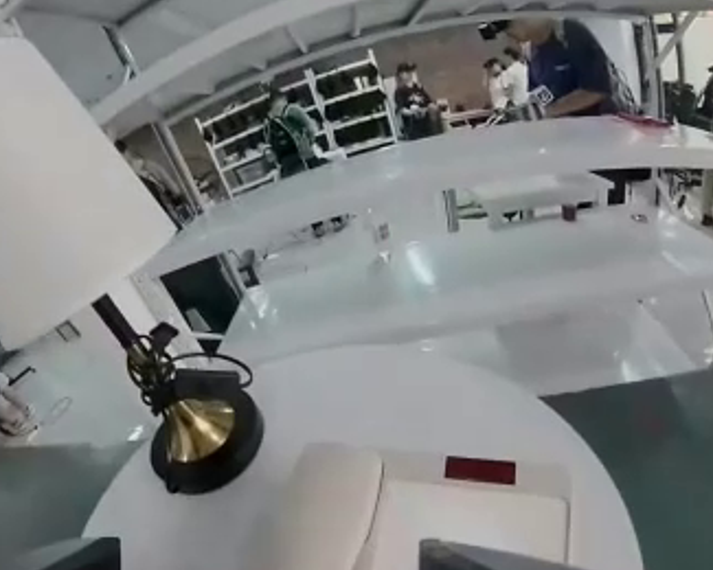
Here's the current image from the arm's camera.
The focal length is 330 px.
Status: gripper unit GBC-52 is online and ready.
What is the true 3D distance from the spot at pixel [229, 270] to the spot at pixel [268, 169]? A rough figure will do. Tell me briefly. Looks like 4.69m.
Compare the depth of the white shade at [29, 189] and the spot at pixel [277, 439]. Which is farther? Tell me briefly. Looks like the spot at pixel [277, 439].
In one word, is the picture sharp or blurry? Blurry
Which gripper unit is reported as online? GBC-52
Kindly provide the distance between the spot at pixel [262, 441] and the white shade at [29, 189]. A rough figure will do. Tell me briefly. Around 0.28m, point to point.
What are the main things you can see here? lamp, round table, white counters, shelves, people
The spot at pixel [268, 169] and the spot at pixel [128, 560]: which one is nearer to the camera? Tell me briefly. Should be the spot at pixel [128, 560].
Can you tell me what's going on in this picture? A lamp with a black and brass base stands on a round white table beside a pale padded object, with white counters, shelves and several people in the background.
